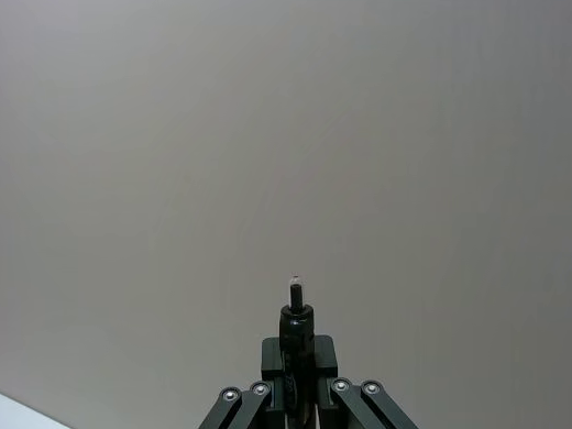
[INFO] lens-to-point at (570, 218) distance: 251 millimeters
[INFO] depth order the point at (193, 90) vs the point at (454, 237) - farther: the point at (193, 90)
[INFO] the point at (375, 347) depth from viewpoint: 332 millimeters
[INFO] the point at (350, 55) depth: 304 millimeters
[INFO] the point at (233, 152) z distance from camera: 372 millimeters
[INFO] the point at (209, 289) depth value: 414 millimeters
